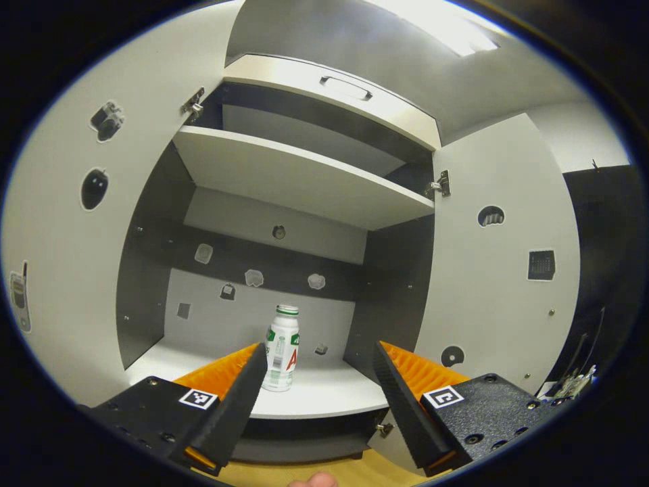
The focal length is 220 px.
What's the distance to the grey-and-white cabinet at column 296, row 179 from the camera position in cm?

35.7

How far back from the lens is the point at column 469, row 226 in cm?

27.1

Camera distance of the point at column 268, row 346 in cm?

30.7

